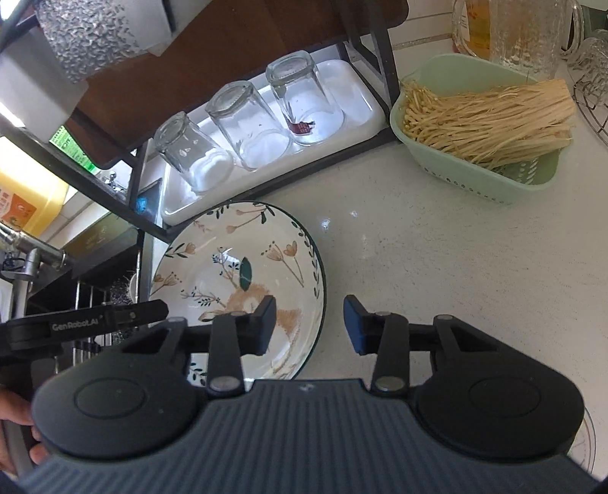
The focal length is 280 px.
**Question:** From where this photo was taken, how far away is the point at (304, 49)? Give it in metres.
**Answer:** The distance from the camera to the point at (304, 49) is 0.242 m.

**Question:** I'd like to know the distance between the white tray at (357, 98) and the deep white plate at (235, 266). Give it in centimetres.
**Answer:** The 3D distance between the white tray at (357, 98) and the deep white plate at (235, 266) comes to 21.6 cm.

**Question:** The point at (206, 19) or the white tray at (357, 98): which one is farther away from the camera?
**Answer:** Of the pair the point at (206, 19) and the white tray at (357, 98), the one farther out is the white tray at (357, 98).

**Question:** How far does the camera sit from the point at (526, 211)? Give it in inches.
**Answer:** From where the picture was taken, the point at (526, 211) is about 7.5 in away.

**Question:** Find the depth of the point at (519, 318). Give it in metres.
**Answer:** The distance from the camera to the point at (519, 318) is 0.162 m.

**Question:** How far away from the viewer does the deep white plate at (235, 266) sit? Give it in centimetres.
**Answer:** From the lens, the deep white plate at (235, 266) is about 26.0 cm away.

